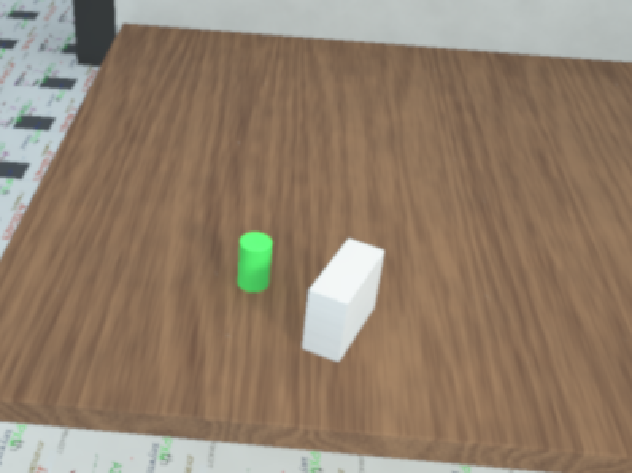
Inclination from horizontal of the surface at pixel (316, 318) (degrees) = 90 deg
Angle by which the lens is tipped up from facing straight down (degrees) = 55 deg
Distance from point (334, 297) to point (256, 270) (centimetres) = 11.5 centimetres
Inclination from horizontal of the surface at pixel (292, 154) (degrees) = 0 deg
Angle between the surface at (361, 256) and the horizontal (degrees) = 0 deg
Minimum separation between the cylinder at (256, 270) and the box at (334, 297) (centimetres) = 6.6 centimetres
